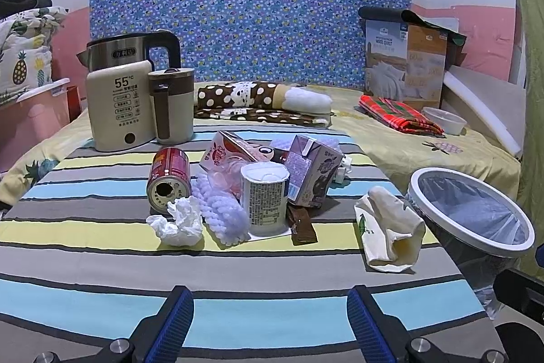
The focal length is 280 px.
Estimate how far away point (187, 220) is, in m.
0.242
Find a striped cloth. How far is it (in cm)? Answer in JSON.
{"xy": [65, 278], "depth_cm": 20.4}
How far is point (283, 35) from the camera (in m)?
1.326
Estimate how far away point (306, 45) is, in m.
1.377
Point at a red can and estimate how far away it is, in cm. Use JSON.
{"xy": [168, 182], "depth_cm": 28.0}
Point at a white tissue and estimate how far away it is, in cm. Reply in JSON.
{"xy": [186, 231], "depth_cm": 23.7}
